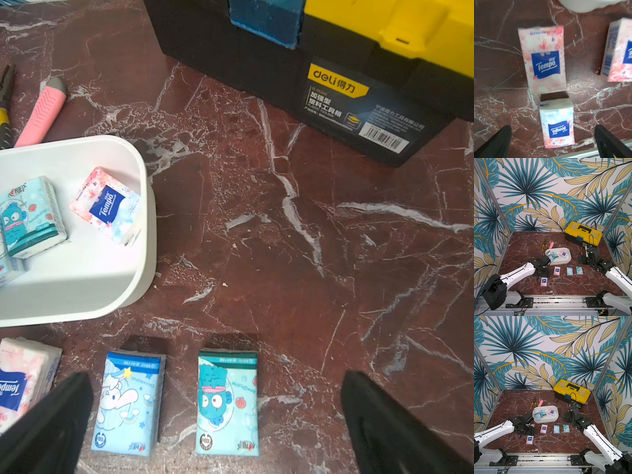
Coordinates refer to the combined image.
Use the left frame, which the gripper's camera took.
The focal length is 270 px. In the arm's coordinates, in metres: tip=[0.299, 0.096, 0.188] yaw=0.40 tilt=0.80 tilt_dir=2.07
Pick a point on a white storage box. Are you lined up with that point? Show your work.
White storage box: at (7, 318)
Going straight down, the gripper lands at: (233, 353)
Gap right in the image ≈ -0.199 m
Gap up in the image ≈ 0.027 m
Image right, in the arm's axes = (cos(yaw), sin(yaw)) = (cos(0.40), sin(0.40)) = (0.921, 0.389)
Image up, in the arm's axes = (-sin(yaw), cos(yaw)) = (-0.389, 0.921)
Move = gap right × image right + gap up × image up = -0.199 × (0.921, 0.389) + 0.027 × (-0.389, 0.921) = (-0.194, -0.053) m
New position = tip + move = (0.299, 0.096) + (-0.194, -0.053) = (0.105, 0.043) m
Length of the move = √((-0.194)² + (-0.053)²) = 0.201 m
Lined up (within 0.02 m)? 0.201 ≥ 0.02, so no
